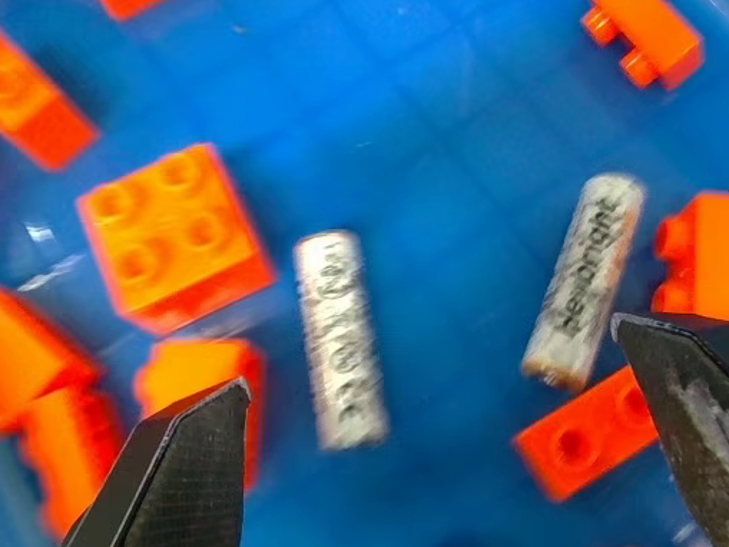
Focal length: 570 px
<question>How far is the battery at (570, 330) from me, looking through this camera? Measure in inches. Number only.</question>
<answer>4.7</answer>
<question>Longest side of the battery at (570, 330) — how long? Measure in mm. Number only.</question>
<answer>51</answer>
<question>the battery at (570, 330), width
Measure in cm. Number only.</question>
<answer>1.4</answer>
